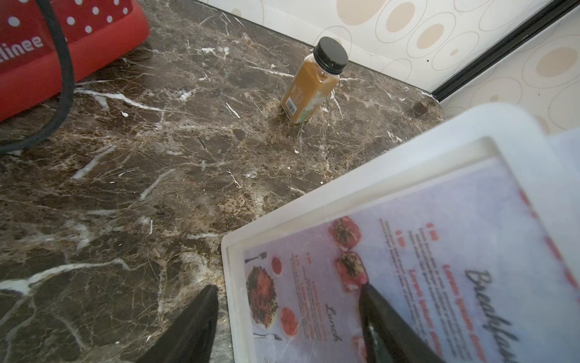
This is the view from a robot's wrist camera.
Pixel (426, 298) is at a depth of 7.8 centimetres.
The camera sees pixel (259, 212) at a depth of 24.1 centimetres.
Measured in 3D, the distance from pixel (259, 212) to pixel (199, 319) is 16.7 centimetres.
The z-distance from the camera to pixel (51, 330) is 14.3 centimetres.
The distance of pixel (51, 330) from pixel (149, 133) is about 16.7 centimetres.
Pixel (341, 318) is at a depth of 10.4 centimetres.
